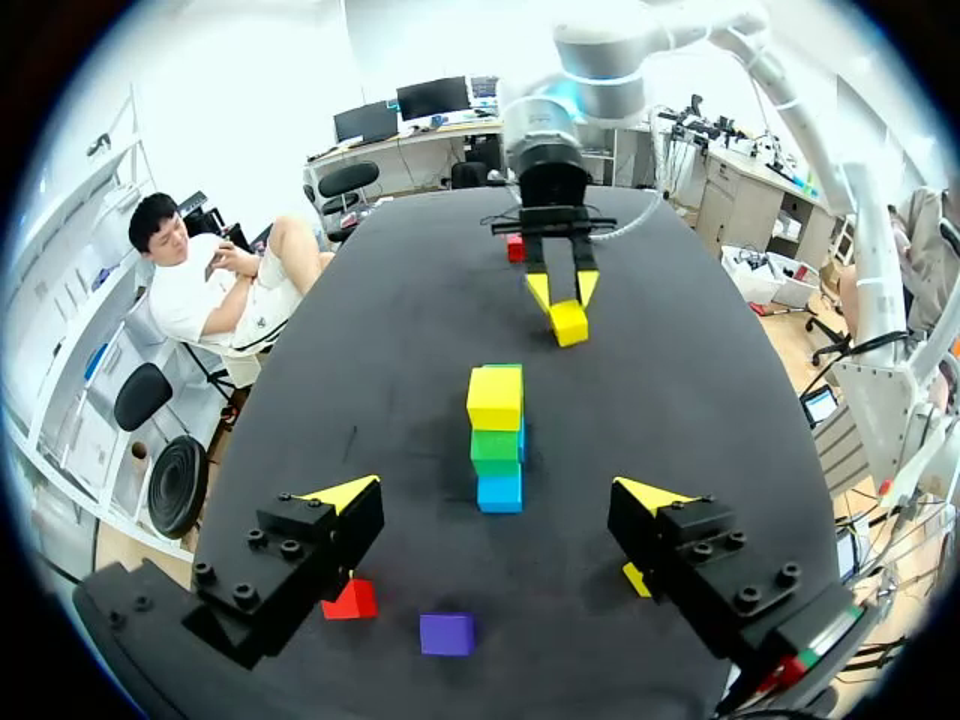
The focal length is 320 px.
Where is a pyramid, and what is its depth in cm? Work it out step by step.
Position in the image: (497, 437)
Opposite edges: (470, 438), (524, 438)
Size in the image = 524 - 470 = 54 px
Actual size ~ 3.5 cm
Distance from the camera = focal length * actual size / size in the image = 320 * 3.5 / 54 = 20.7 cm
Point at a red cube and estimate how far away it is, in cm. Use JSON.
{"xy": [350, 599], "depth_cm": 15.8}
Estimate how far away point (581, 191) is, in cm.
27.1
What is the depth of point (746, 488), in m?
0.203
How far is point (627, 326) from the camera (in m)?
0.338
